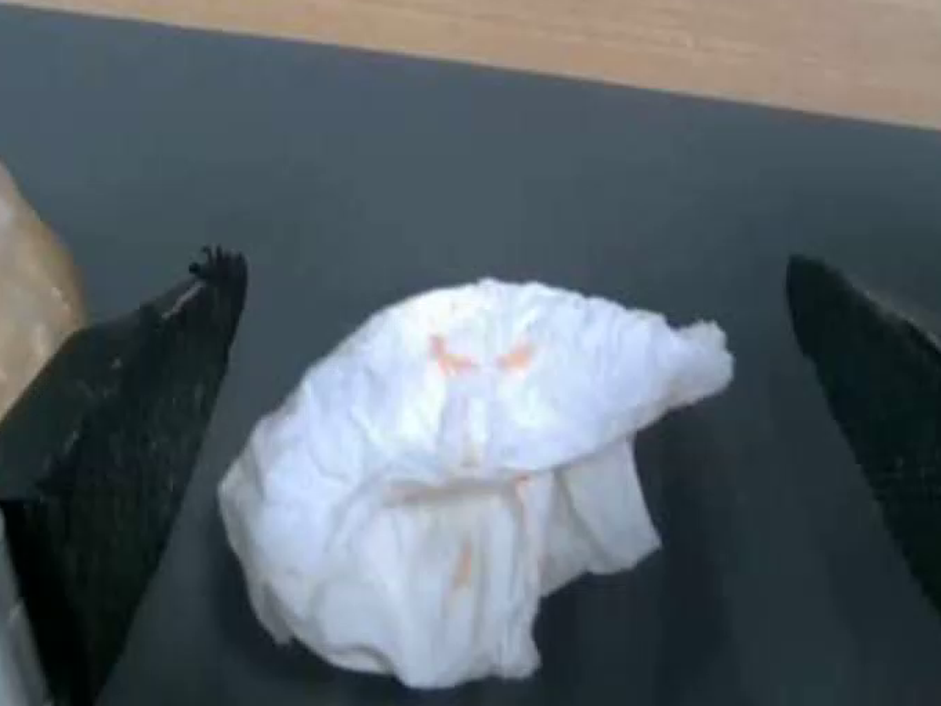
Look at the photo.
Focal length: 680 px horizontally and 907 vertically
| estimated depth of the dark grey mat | 19.0 cm |
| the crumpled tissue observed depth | 10.3 cm |
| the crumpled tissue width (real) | 6.1 cm |
